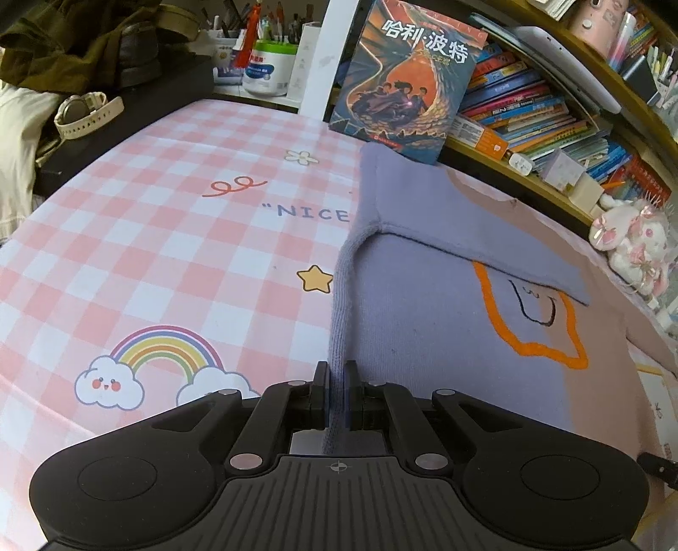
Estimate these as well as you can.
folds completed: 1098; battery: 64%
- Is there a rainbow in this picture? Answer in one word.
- Yes
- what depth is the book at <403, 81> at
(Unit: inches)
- It's roughly 14.3 inches from the lens.
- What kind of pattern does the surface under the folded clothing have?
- It has a pink and white checked pattern with small cartoon drawings.
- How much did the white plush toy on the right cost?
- I can't tell the toy's price from the photo.
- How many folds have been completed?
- 1098 folds have been completed.
